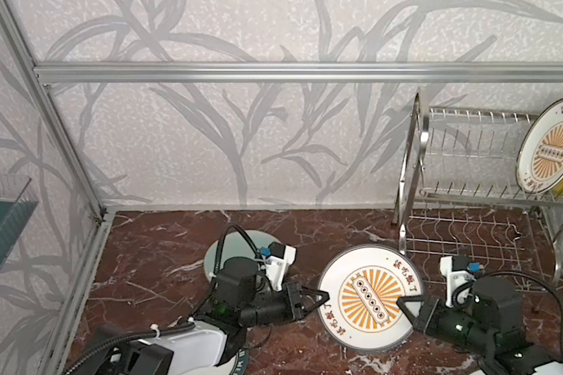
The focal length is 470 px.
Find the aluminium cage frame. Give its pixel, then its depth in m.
(44, 73), 0.961 m
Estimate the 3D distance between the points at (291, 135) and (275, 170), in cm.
11.1
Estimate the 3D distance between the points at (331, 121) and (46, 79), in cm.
60.9
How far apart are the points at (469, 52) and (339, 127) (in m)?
0.312
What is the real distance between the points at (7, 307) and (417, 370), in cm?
82.4
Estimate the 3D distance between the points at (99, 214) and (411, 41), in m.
0.883
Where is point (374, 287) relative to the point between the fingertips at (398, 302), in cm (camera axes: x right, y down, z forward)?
-4.1, -2.5, 1.5
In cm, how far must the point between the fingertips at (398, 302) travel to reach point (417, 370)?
19.1
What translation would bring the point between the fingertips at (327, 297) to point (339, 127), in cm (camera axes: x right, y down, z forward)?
4.1, -37.8, 21.7
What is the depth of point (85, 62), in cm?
96.3
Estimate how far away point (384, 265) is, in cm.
87.5
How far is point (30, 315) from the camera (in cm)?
99.8
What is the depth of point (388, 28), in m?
0.928
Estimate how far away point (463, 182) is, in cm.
123.1
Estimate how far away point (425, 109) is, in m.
0.830
